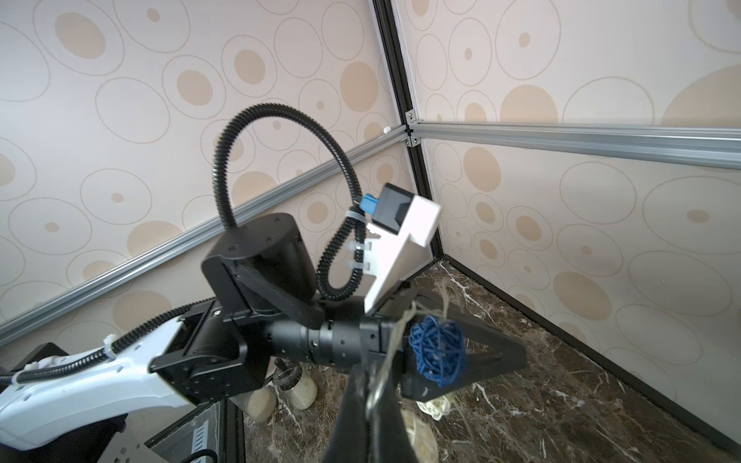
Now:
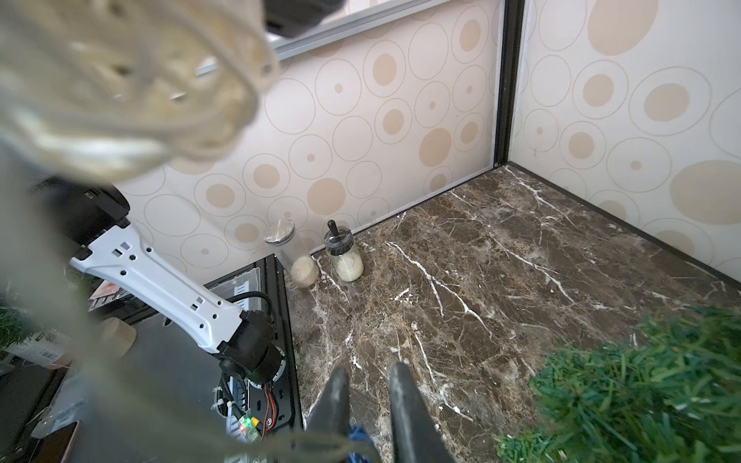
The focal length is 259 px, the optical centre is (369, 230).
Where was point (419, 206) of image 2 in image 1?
hidden
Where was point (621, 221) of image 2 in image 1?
[532, 313]
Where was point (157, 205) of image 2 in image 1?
hidden
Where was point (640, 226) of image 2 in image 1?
[546, 316]
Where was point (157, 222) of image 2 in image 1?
hidden
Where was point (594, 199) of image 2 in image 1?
[510, 291]
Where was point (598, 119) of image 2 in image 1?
[492, 232]
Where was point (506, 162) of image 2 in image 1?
[442, 255]
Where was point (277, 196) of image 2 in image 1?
hidden
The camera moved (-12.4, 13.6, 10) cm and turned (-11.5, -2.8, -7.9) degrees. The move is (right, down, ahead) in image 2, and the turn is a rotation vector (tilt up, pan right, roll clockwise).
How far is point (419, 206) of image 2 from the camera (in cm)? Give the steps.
Same point in image 1: hidden, so can't triangulate
Estimated depth ~ 72.6 cm
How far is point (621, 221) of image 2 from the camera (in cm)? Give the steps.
Same point in image 1: (532, 313)
Lens distortion: small
With the camera's turn undone = (532, 313) rotated by (11.5, 2.8, 7.9) degrees = (532, 282)
Parallax in x = 532 - 621 = -89 px
Pixels from centre = 532 - 369 = 163 px
Depth = (focal length * move right - pixels from centre * move ahead) / parallax = (259 * (-12.4) - 163 * 10) / (-89) = (-3211.6 - 1630) / (-89) = -4841.6 / (-89) = 54.4 cm
